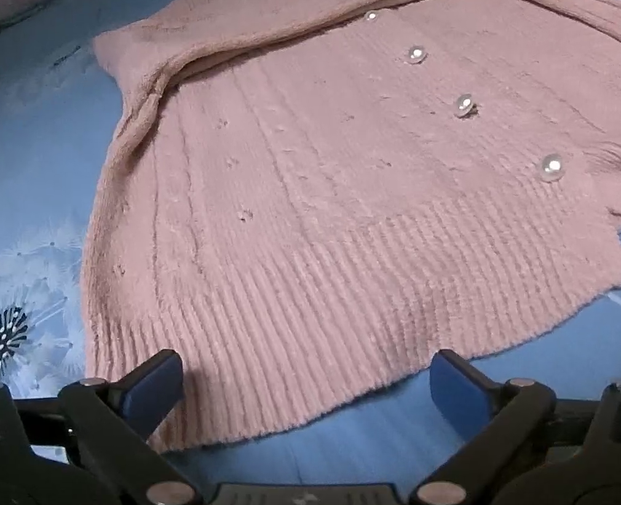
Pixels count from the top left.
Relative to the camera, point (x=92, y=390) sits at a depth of 96 mm.
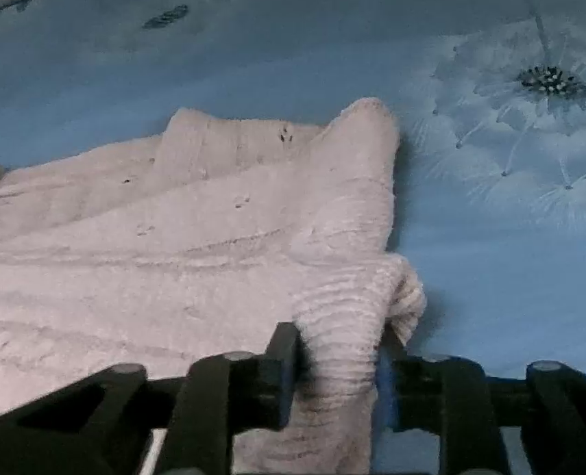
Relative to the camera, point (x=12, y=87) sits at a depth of 452 mm.
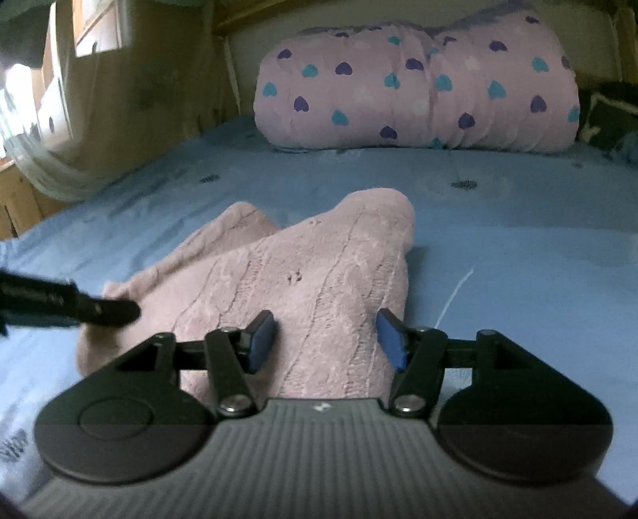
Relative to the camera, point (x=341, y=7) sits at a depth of 954 mm.
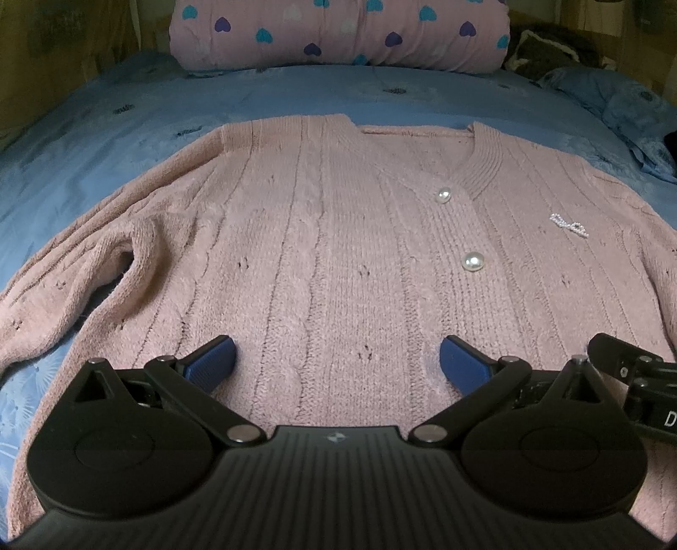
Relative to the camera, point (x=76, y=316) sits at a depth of 143 mm.
